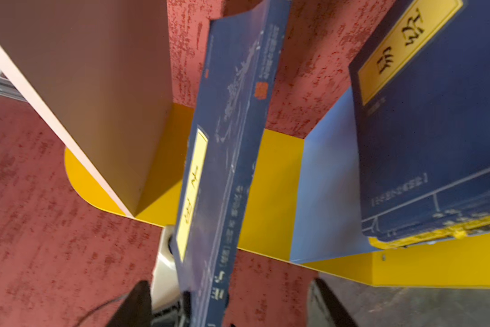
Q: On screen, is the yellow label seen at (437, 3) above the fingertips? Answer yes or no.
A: Yes.
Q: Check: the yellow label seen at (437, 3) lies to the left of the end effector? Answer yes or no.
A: No.
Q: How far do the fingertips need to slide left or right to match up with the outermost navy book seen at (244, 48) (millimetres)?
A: 10 to the right
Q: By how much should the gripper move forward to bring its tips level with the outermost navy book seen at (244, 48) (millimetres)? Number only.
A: 78
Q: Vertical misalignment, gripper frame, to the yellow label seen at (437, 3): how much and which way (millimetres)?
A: 68 up
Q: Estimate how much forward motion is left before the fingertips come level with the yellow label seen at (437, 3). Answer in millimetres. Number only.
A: 111
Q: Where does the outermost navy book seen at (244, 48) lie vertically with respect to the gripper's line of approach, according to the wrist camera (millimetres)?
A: 53 up
